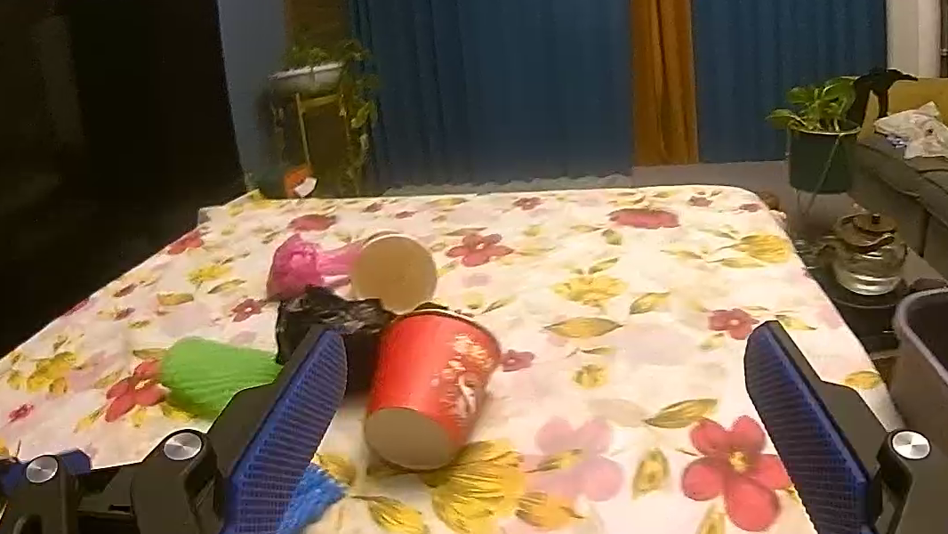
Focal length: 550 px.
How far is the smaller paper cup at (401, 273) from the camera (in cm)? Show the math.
Physical span ≈ 7.0 cm
Edge pixels: (357, 255), (435, 288)
Span in pixels = √((435 - 357)² + (288 - 255)²) = 85 px
Distance = focal length · physical span / span in pixels = 550 · 7.0 / 85 = 45.3 cm
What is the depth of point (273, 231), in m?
0.67
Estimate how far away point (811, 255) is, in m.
1.02
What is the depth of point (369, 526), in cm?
23.1
